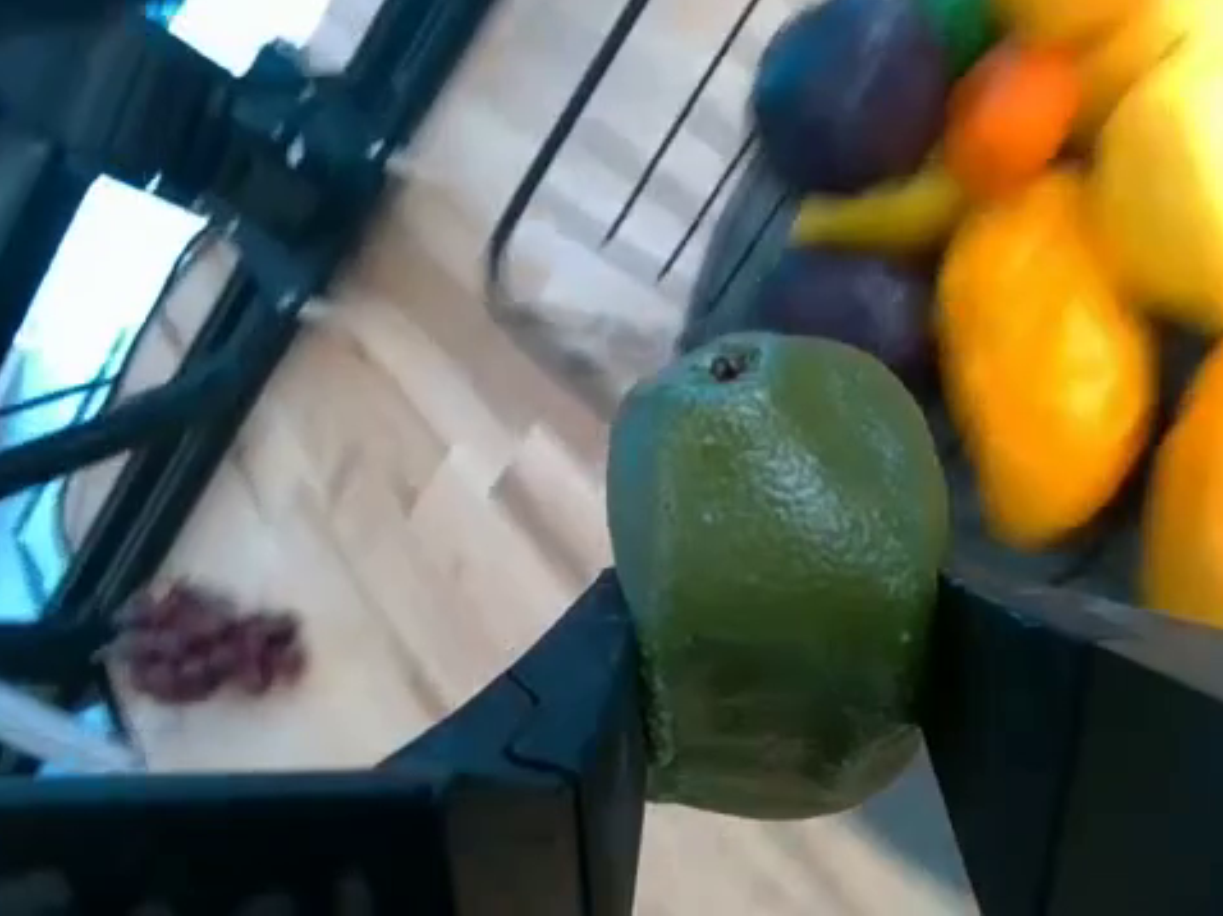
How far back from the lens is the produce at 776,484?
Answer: about 3.3 in
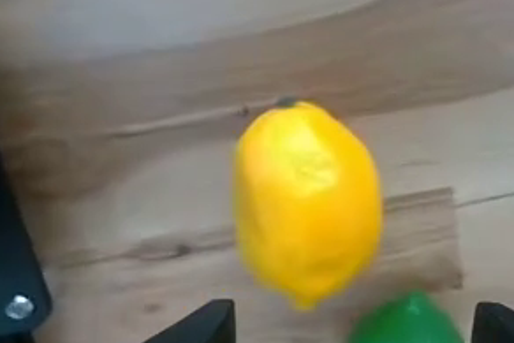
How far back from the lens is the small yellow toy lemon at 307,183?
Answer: about 6.8 in
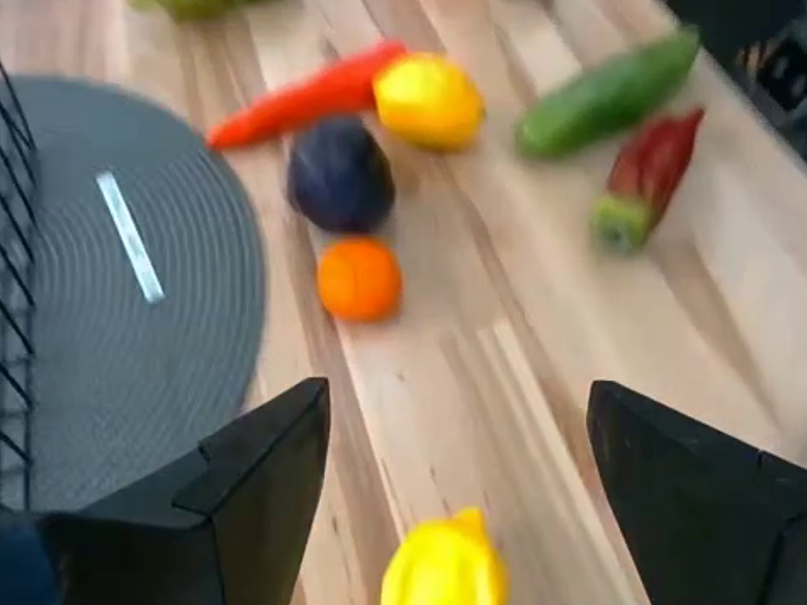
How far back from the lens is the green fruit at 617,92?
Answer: about 13.2 in
